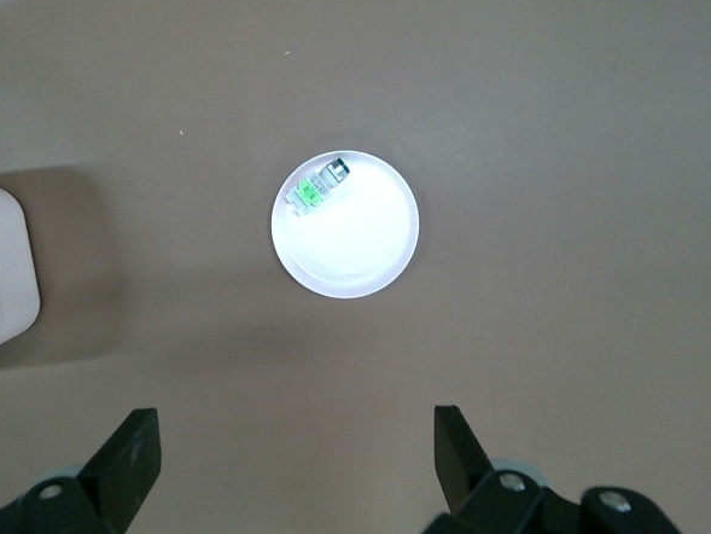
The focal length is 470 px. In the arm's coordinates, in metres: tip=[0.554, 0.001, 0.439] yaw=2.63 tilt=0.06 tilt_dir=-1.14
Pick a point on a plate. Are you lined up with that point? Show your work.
Plate: at (347, 249)
Where the gripper would land: (331, 263)
Error right in the image ≈ 0.020 m
Error up in the image ≈ 0.018 m
Image right, in the arm's axes = (cos(yaw), sin(yaw)) = (cos(2.63), sin(2.63)) = (-0.872, 0.490)
Image up, in the arm's axes = (-sin(yaw), cos(yaw)) = (-0.490, -0.872)
Move = error right · image right + error up · image up = 0.020 · (-0.872, 0.490) + 0.018 · (-0.490, -0.872) = (-0.026, -0.006) m
Target = tip + move = (0.554, 0.001) + (-0.026, -0.006) = (0.528, -0.005) m
Length of the move = √((-0.026)² + (-0.006)²) = 0.027 m
Lined up (within 0.02 m)? 0.027 ≥ 0.02, so no
